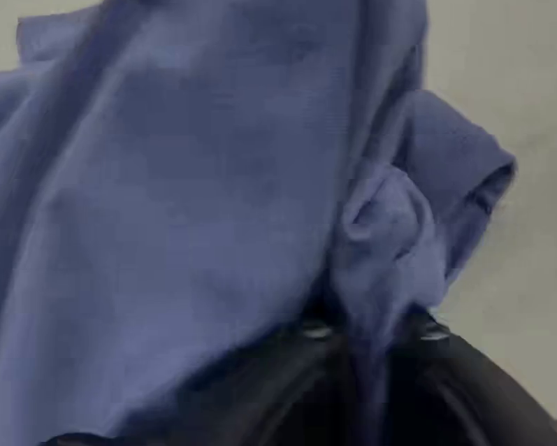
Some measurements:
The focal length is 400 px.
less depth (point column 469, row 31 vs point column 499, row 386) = Point column 499, row 386
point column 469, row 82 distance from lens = 14 centimeters
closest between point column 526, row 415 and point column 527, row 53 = Point column 526, row 415
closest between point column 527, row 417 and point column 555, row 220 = Point column 527, row 417
